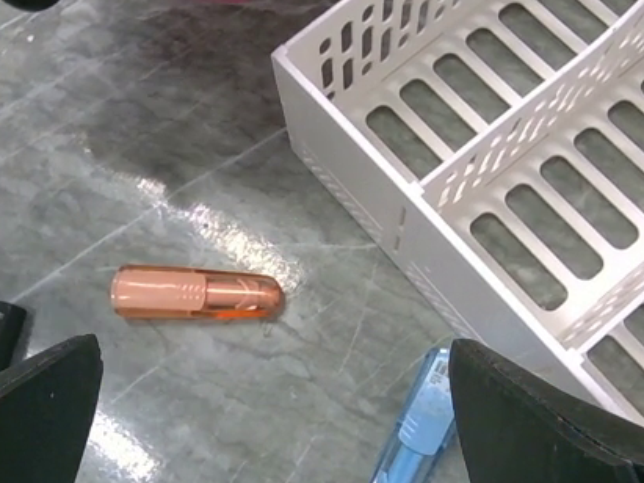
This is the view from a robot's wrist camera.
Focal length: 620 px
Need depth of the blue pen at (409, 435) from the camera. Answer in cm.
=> 27.7 centimeters
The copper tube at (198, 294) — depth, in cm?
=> 30.1 centimeters
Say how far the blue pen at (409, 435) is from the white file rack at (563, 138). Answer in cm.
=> 16.9 centimeters
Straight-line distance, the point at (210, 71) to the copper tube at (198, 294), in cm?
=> 13.3 centimeters
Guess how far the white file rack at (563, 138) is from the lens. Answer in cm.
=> 32.3 centimeters
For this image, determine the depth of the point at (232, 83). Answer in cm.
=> 35.0 centimeters
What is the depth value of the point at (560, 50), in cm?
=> 34.2 centimeters
